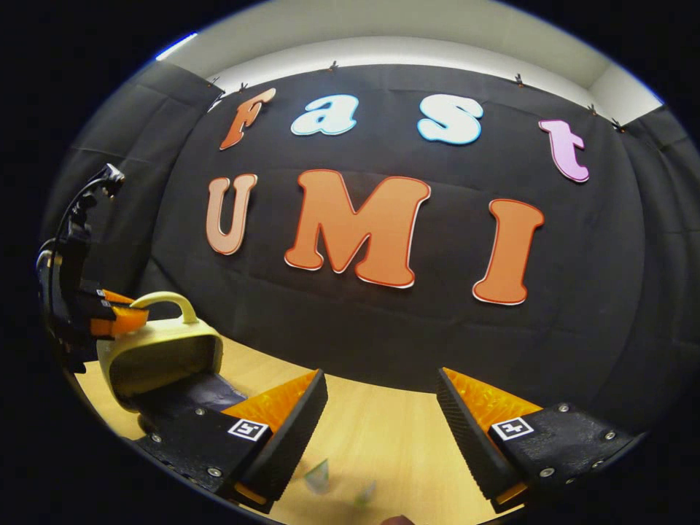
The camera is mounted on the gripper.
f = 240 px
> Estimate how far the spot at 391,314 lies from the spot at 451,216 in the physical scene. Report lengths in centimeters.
32.0 cm
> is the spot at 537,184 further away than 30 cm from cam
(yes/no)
yes
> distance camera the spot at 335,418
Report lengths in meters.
0.450 m
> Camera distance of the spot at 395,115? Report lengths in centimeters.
55.2 cm
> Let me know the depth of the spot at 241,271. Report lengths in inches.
27.9 in
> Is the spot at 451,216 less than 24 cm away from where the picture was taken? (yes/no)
no
